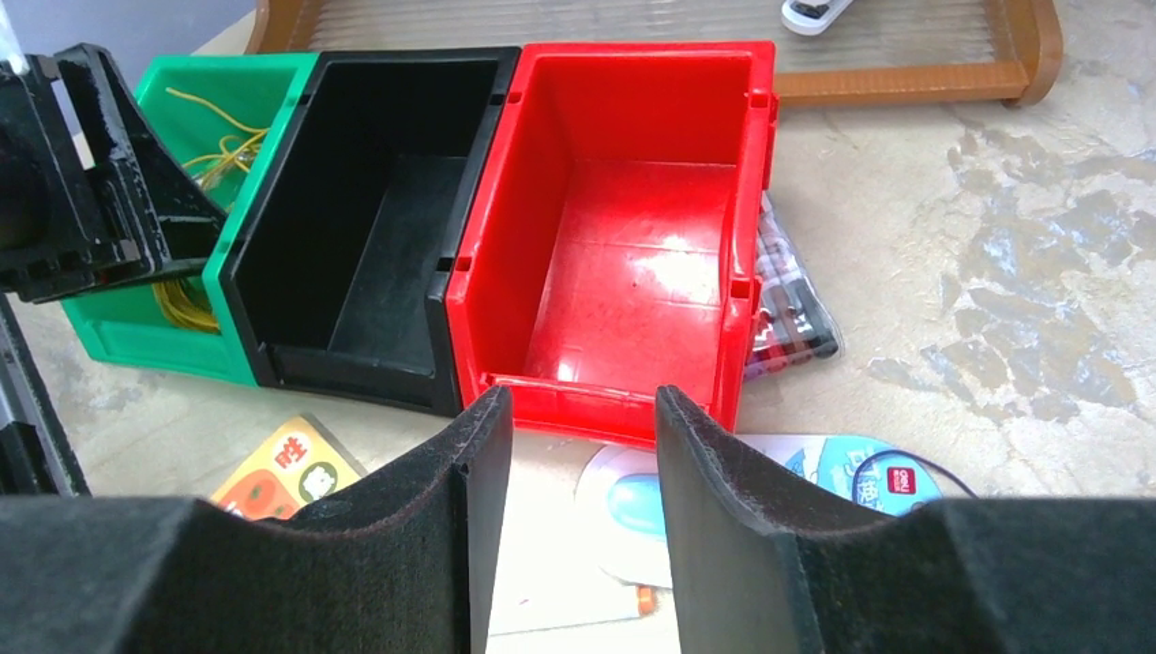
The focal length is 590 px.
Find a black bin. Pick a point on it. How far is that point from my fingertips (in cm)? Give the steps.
Where the fingertips would meet: pixel (582, 397), depth ≈ 15.0 cm
Black bin: pixel (338, 262), depth ≈ 34.1 cm
Ahead = object depth - fingertip depth = 34.1 - 15.0 = 19.1 cm
Right of the fingertips ≈ -14.3 cm
Down from the fingertips ≈ -5.8 cm
Distance = sqrt(ahead^2 + right^2 + down^2) = sqrt(19.1^2 + (-14.3)^2 + (-5.8)^2) = 24.6 cm
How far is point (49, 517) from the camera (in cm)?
3.4
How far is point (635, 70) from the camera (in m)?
0.278
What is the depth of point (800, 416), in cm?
29.2
